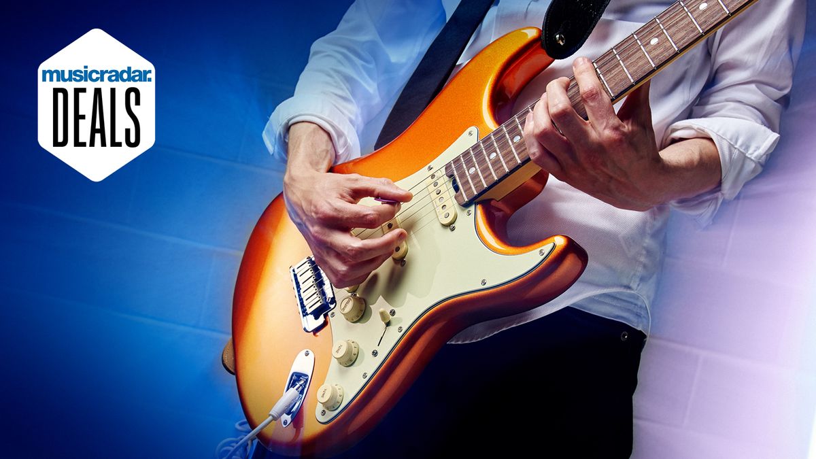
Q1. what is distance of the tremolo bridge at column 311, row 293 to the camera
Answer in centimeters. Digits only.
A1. 73.6

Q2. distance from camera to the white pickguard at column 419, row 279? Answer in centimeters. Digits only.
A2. 66.8

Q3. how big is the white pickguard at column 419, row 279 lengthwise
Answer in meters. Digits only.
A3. 0.281

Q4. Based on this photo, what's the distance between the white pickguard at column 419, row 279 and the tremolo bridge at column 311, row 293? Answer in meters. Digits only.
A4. 0.123

